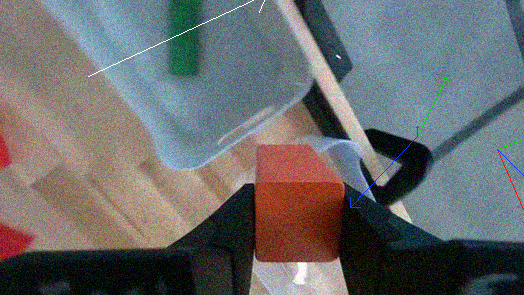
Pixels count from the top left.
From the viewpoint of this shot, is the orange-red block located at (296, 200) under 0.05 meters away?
Nope.
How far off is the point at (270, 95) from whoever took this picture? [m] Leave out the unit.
0.271
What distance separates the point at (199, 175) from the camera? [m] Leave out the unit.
0.293
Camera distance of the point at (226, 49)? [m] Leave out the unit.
0.265
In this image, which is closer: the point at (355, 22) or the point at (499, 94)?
point at (355, 22)
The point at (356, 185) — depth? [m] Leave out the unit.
0.303
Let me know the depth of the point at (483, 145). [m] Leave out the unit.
1.456
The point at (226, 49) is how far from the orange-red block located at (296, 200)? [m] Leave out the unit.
0.218
